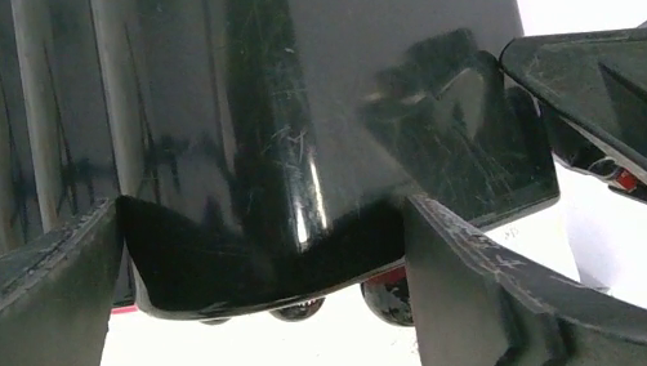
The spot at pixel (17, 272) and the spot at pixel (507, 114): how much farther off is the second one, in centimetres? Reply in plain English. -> 11.8 centimeters farther.
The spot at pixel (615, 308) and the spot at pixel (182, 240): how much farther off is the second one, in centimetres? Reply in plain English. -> 4.4 centimeters farther.
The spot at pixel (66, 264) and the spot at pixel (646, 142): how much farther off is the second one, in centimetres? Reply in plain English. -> 11.4 centimeters farther.
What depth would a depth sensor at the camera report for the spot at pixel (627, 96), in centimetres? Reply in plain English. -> 20.8 centimeters or so.
